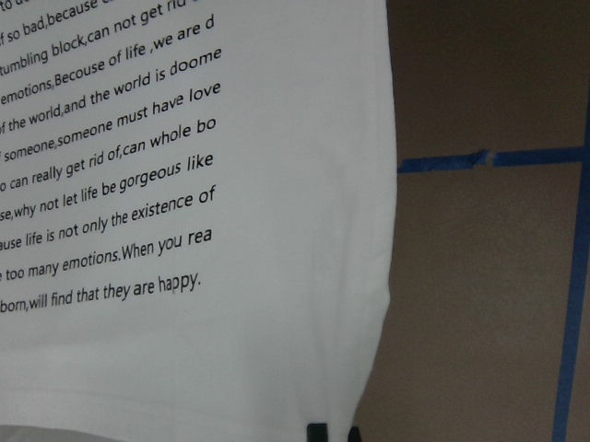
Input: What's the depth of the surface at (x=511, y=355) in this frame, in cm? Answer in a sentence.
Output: The surface at (x=511, y=355) lies at roughly 33.3 cm from the camera.
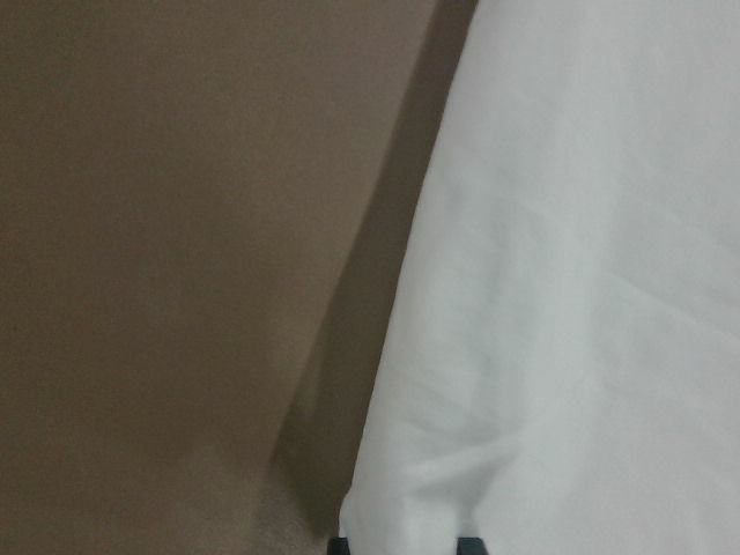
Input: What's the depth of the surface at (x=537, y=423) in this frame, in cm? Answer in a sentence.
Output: The surface at (x=537, y=423) lies at roughly 16.0 cm from the camera.
